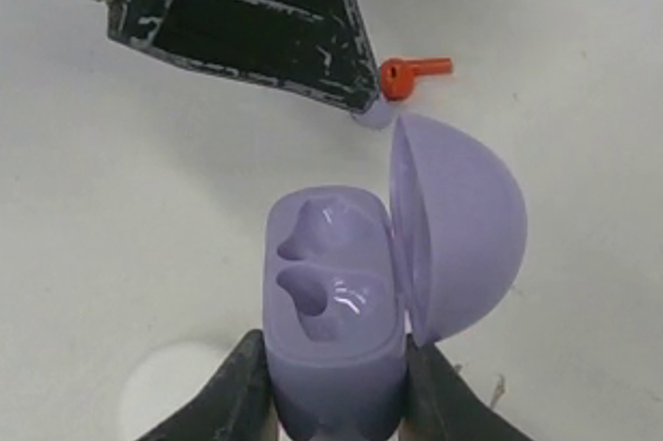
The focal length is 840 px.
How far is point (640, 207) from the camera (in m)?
0.306
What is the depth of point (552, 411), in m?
0.276
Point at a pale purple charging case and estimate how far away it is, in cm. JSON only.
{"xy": [354, 267], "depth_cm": 12.7}
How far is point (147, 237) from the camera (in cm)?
33.4
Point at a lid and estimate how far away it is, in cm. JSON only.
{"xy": [459, 214], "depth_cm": 11.4}
